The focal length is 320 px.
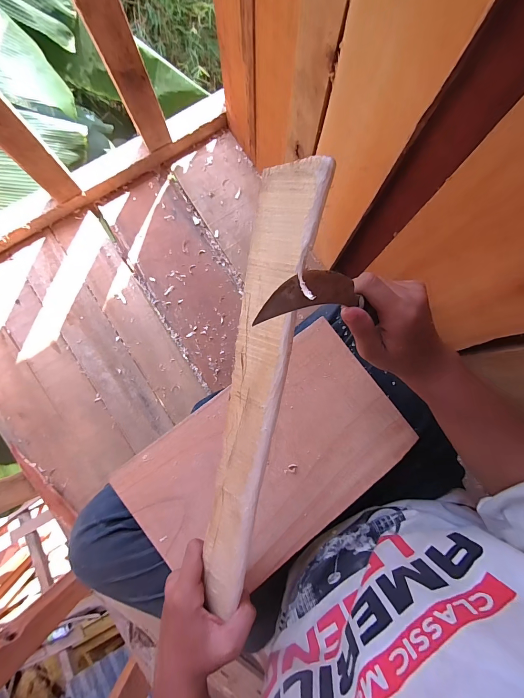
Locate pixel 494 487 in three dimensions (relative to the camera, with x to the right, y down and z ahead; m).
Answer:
(0.250, 0.150, 0.332)

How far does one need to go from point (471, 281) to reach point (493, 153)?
0.126 m

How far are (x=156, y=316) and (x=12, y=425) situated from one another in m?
0.346

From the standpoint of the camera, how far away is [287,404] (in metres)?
0.395

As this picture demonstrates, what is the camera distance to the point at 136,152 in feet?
2.101

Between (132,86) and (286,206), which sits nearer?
(286,206)

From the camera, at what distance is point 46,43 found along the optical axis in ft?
3.859

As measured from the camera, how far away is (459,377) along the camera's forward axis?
30.0cm

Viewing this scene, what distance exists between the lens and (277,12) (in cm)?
36.8

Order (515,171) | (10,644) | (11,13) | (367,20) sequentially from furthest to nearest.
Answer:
1. (11,13)
2. (10,644)
3. (367,20)
4. (515,171)

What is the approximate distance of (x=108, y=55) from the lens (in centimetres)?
47.3

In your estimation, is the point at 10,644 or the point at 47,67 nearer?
the point at 10,644

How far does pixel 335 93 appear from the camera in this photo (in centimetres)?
36.1

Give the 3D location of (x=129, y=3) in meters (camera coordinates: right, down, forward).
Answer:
(-0.773, -2.018, 1.923)

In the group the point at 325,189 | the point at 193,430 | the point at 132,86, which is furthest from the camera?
the point at 132,86

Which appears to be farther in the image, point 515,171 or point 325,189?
point 515,171

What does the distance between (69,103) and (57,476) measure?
128.1 centimetres

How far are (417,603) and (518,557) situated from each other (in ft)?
0.268

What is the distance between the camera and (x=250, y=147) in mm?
626

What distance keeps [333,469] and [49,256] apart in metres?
0.677

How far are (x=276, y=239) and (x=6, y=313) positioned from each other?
683 millimetres

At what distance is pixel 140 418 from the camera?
2.015 feet

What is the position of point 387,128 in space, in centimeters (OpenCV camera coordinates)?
(12.6, -21.9, 32.1)
